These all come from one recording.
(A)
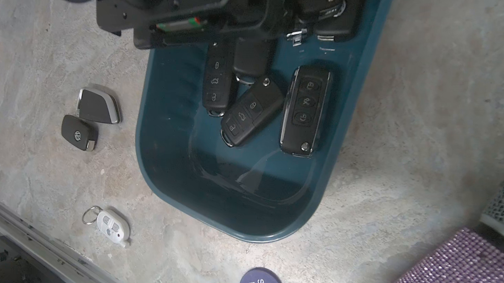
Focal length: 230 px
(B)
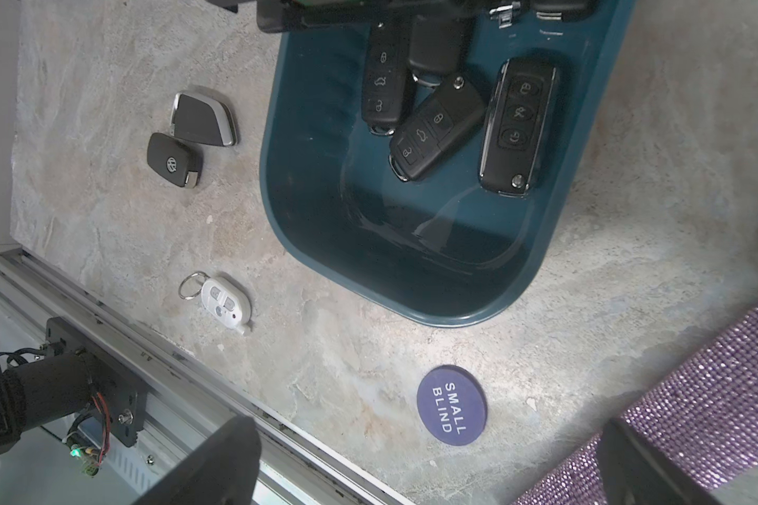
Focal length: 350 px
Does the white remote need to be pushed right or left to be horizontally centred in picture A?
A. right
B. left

A.

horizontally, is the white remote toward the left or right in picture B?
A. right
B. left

B.

